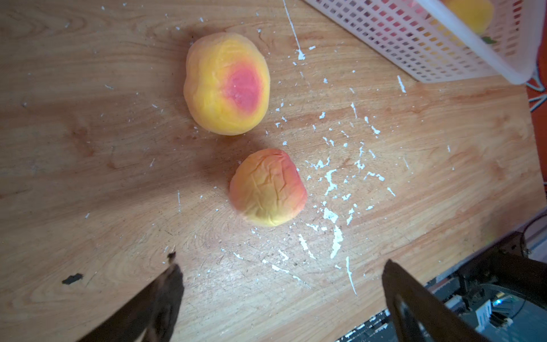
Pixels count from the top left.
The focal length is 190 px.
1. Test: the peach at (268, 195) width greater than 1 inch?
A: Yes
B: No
A
